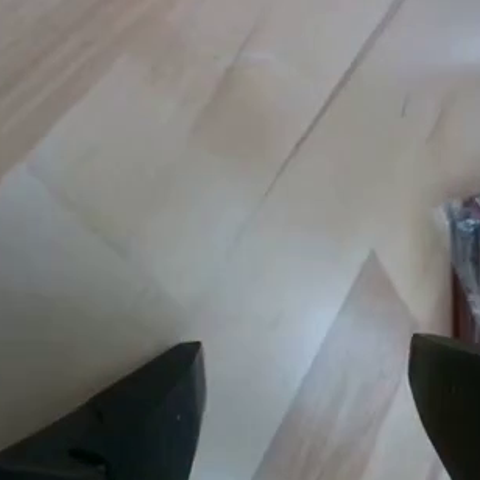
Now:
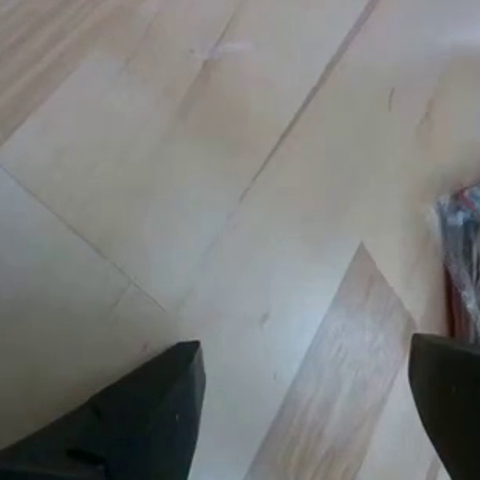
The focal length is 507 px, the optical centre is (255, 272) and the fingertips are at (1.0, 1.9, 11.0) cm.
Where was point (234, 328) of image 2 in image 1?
[247, 330]
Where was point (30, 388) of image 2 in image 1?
[42, 391]
